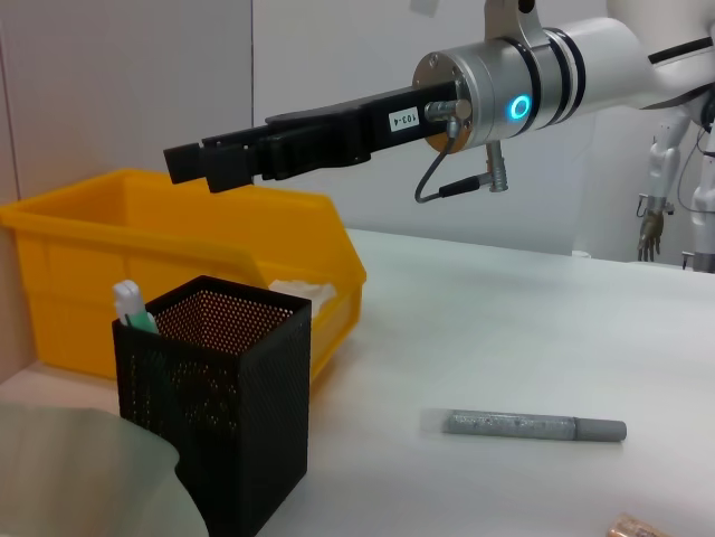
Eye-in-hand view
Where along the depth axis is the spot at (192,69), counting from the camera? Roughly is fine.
~67 cm
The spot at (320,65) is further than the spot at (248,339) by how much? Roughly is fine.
~41 cm
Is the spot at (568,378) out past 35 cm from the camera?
Yes
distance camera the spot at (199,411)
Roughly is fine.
~32 cm
